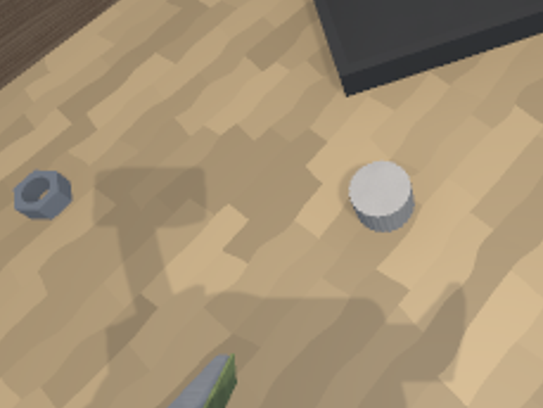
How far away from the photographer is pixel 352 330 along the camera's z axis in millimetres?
271

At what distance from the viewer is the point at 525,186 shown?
0.890 feet

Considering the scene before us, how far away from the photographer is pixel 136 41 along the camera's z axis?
412 mm

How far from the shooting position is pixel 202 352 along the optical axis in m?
0.292

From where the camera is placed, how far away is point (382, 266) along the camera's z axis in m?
0.279

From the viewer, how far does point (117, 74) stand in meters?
0.401

